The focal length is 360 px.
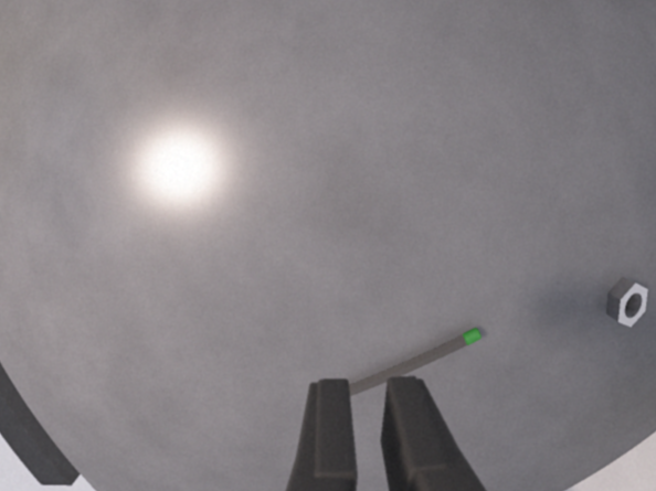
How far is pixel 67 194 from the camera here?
0.258m

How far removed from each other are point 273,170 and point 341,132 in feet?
0.181

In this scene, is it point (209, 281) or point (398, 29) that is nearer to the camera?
point (398, 29)

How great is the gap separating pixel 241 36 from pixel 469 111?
17.5 cm

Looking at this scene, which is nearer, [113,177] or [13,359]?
[113,177]

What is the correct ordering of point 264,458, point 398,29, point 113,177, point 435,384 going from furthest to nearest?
point 264,458
point 435,384
point 113,177
point 398,29

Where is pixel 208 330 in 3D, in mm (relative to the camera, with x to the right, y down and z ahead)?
(-99, 70, 280)

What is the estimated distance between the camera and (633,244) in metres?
0.251

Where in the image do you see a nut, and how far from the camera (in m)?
(620,299), 0.243 m

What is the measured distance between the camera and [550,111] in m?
0.231

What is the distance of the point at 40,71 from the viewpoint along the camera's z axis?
0.761 ft

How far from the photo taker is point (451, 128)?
23.9 centimetres

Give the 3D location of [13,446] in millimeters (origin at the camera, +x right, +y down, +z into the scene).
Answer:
(-1185, 766, 835)

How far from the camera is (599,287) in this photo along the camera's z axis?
261 mm

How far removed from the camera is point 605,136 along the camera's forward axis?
0.761ft

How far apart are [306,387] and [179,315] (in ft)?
0.404

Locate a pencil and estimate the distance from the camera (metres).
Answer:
[416,362], 0.269 metres

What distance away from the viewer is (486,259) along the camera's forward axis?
259 millimetres

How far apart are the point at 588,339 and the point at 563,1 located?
304 millimetres
